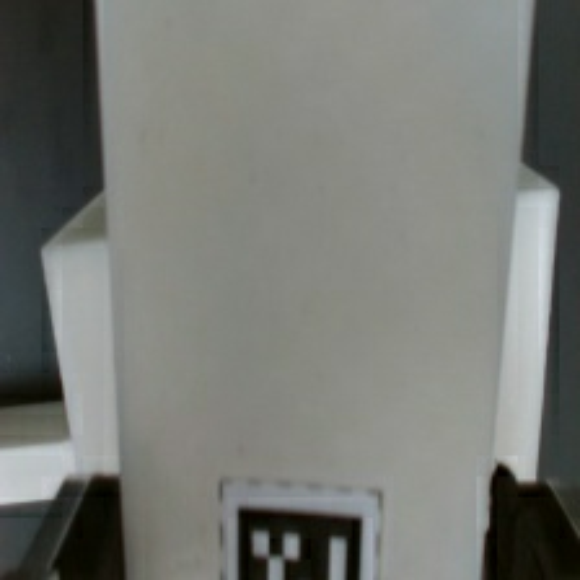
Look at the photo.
**Question:** Measure how much further back the surface at (50, 146) is relative to the surface at (205, 143). [centimeters] Roughly is fine. Answer in a sentence.
**Answer:** In this image, the surface at (50, 146) is behind the surface at (205, 143) by roughly 16 cm.

**Question:** Along the viewing direction, how far away is the surface at (66, 84), in centimeters? Roughly is fine. Answer in a sentence.
**Answer:** The distance between the lens and the surface at (66, 84) is 22 cm.

**Question:** From where the camera stands, is the surface at (3, 167) or the surface at (257, 384) closer? Answer in a sentence.
**Answer:** For the surface at (3, 167) versus the surface at (257, 384), closer to the camera is the surface at (257, 384).

